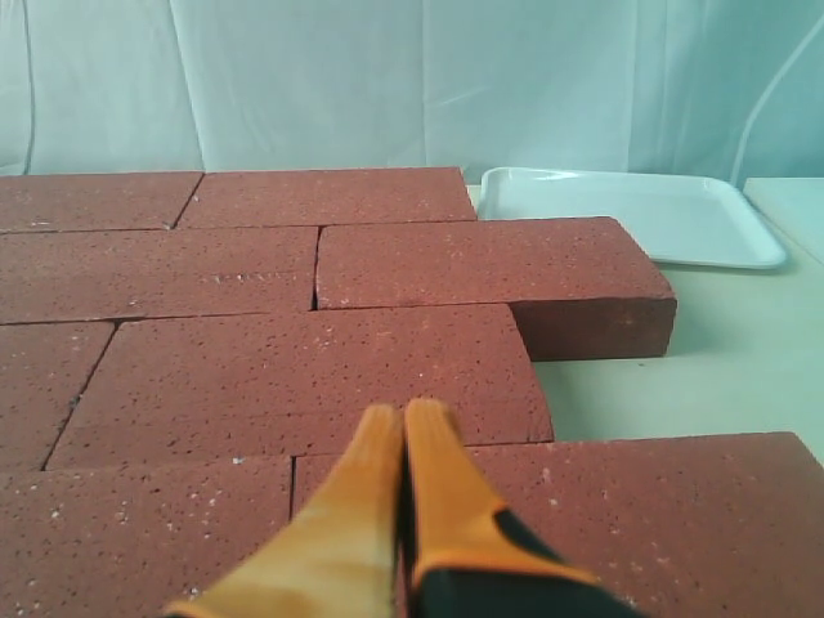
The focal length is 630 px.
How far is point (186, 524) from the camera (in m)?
0.263
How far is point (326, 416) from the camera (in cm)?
31.7
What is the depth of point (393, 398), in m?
0.328
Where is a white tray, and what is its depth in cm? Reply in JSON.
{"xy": [685, 219], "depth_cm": 61.9}
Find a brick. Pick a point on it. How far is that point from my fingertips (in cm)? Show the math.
Where the fingertips would meet: pixel (408, 452), depth: about 12.0 cm
Brick: pixel (587, 296), depth: about 40.9 cm
Forward = object depth - fingertip depth = 40.9 - 12.0 = 28.9 cm
Right of the fingertips: about 11.4 cm
Down from the fingertips: about -2.3 cm
Distance = sqrt(forward^2 + right^2 + down^2) = sqrt(28.9^2 + 11.4^2 + (-2.3)^2) = 31.2 cm
